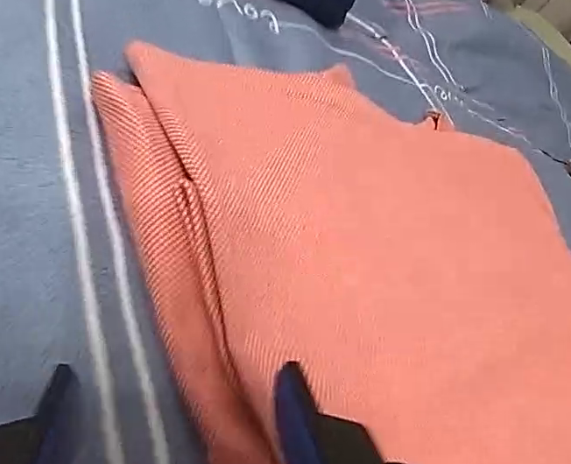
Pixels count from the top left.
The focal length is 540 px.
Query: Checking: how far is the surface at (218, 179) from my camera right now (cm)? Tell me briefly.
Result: Maybe 19.7 centimetres.
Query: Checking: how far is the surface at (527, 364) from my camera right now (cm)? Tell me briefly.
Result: Maybe 28.2 centimetres.
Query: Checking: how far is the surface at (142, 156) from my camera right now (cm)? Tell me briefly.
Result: Maybe 17.0 centimetres.
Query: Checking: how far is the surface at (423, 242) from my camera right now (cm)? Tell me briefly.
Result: Maybe 27.1 centimetres.
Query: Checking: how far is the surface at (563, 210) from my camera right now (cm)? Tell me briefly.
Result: Maybe 50.0 centimetres.
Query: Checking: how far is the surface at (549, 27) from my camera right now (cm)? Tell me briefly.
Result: Maybe 127.8 centimetres.
